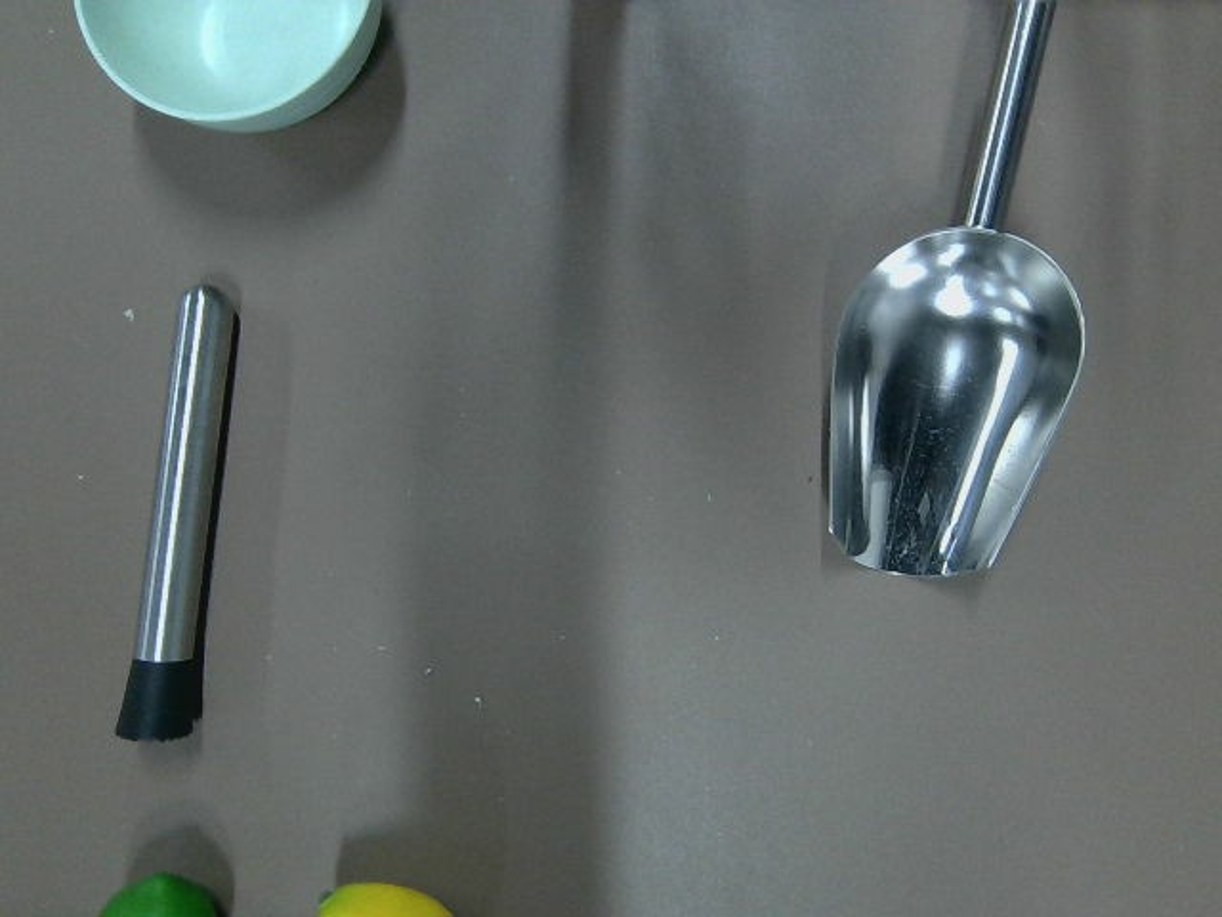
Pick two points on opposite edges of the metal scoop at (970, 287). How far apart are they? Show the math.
Real size ≈ 8.0 cm
Endpoints: (890, 255), (1081, 332)
Apparent size = √((1081 - 890)² + (332 - 255)²) = 206 px
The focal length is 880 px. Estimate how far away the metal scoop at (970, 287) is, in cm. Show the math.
Distance from the camera = focal length · real size / apparent size = 880 · 8.0 / 206 = 34.2 cm
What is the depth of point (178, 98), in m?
0.393
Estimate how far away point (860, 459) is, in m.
0.372
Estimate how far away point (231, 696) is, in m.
0.415
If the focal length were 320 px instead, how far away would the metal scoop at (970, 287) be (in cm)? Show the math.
Distance from the camera = focal length · real size / apparent size = 320 · 8.0 / 206 = 12.4 cm
